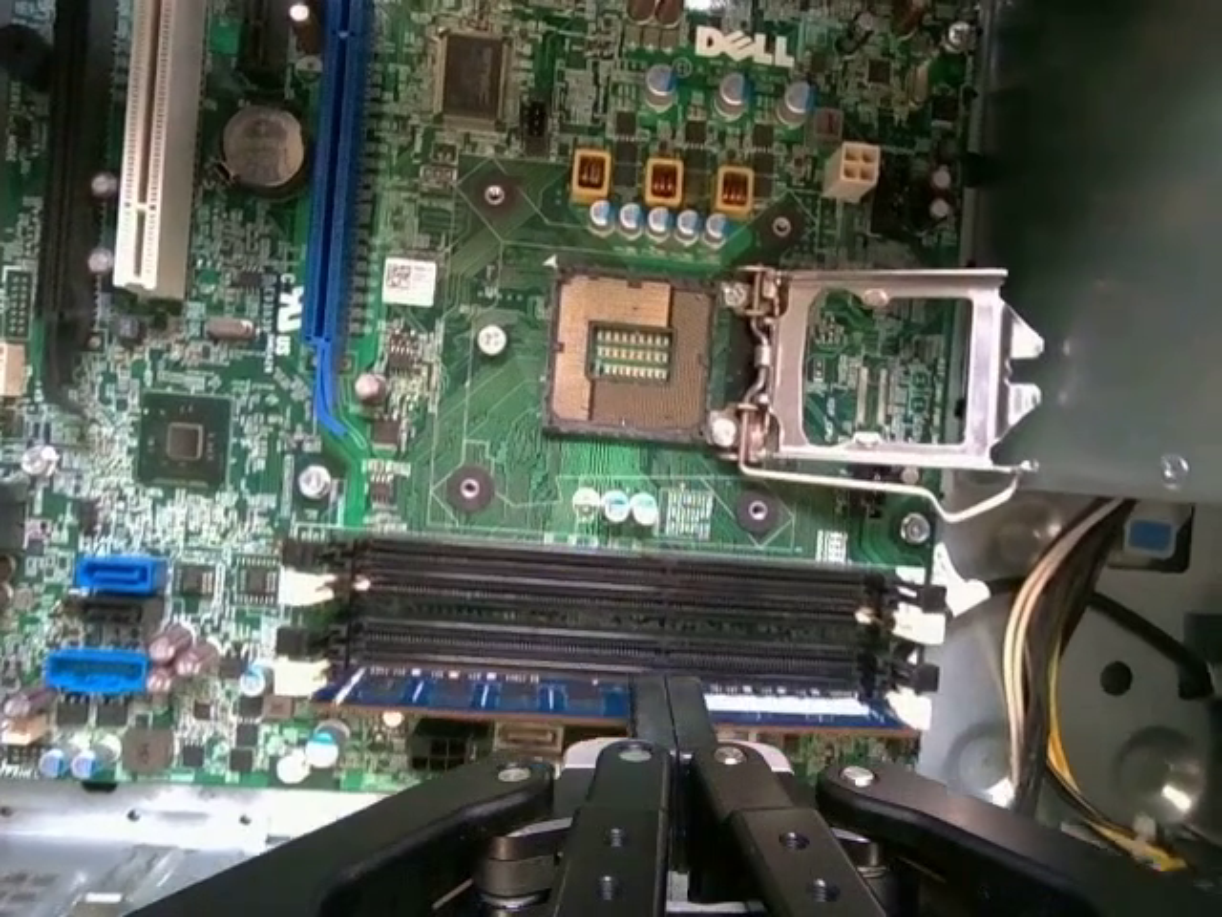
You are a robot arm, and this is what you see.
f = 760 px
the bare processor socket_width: 39 millimeters.
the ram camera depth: 168 millimeters.
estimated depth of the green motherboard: 193 millimeters.
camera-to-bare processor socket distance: 194 millimeters.
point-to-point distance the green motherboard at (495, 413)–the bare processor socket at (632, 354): 38 millimeters.
